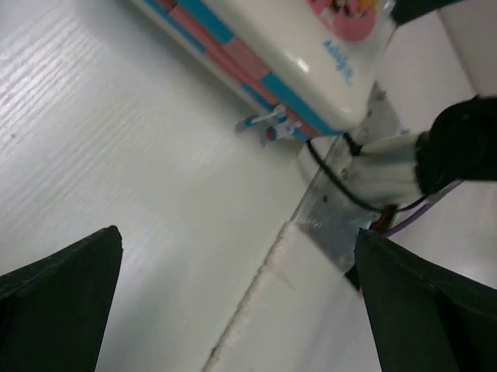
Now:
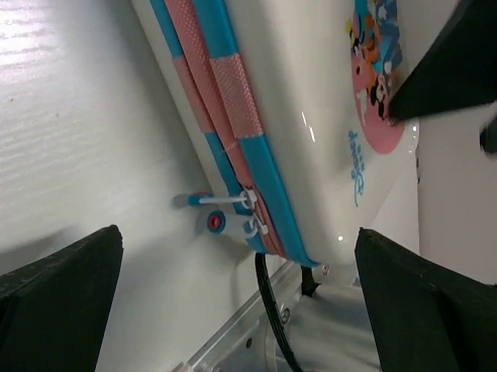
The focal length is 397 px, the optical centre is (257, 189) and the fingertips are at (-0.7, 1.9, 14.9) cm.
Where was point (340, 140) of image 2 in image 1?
[319, 51]
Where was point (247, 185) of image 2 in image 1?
[275, 103]
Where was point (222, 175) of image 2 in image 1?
[259, 103]
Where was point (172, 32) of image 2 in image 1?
[195, 41]
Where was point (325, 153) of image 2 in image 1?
[311, 64]
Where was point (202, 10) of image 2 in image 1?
[205, 24]
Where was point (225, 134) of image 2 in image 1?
[249, 80]
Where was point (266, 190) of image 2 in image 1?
[287, 101]
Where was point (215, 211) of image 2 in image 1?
[268, 128]
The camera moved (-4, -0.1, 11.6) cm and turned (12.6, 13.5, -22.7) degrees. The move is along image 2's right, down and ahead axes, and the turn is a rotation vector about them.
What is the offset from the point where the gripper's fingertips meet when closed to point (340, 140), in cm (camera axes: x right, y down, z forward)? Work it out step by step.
In image 1: (319, 51)
Lens distortion: small
With the camera's turn undone = (319, 51) rotated by (-12.6, -13.5, 22.7) degrees = (255, 157)
Shift in x = 255 - 340 = -85 px
Pixels from centre = 255 - 257 = -2 px
Depth = (focal length * move right - pixels from centre * move ahead) / shift = (397 * (-4) - (-2) * 11.6) / (-85) = (-1588 - (-23.2)) / (-85) = -1564.8 / (-85) = 18.4 cm
Right of the camera = (x - centre x) * depth / focal length = (340 - 257) * 18.4 / 397 = 3.8 cm
Down from the camera = (y - centre y) * depth / focal length = (140 - 189) * 18.4 / 397 = -2.3 cm
From the fingertips = (right, down, depth) - fingertips = (3.8, -2.3, 18.4) - (-0.7, 1.9, 14.9) = (4.5, -4.2, 3.5) cm
Would closing now pinch that exact spot? no
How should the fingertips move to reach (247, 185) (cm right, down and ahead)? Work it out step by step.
In image 1: (275, 103)
Lens distortion: small
With the camera's turn undone = (275, 103) rotated by (-12.6, -13.5, 22.7) degrees = (198, 184)
Shift in x = 198 - 247 = -49 px
Pixels from centre = 198 - 257 = -59 px
Depth = (focal length * move right - pixels from centre * move ahead) / shift = (397 * (-4) - (-59) * 11.6) / (-49) = (-1588 - (-684.4)) / (-49) = -903.6 / (-49) = 18.4 cm
Right of the camera = (x - centre x) * depth / focal length = (247 - 257) * 18.4 / 397 = -0.5 cm
Down from the camera = (y - centre y) * depth / focal length = (185 - 189) * 18.4 / 397 = -0.2 cm
From the fingertips = (right, down, depth) - fingertips = (-0.5, -0.2, 18.4) - (-0.7, 1.9, 14.9) = (0.2, -2.1, 3.5) cm
Would closing now pinch that exact spot? no
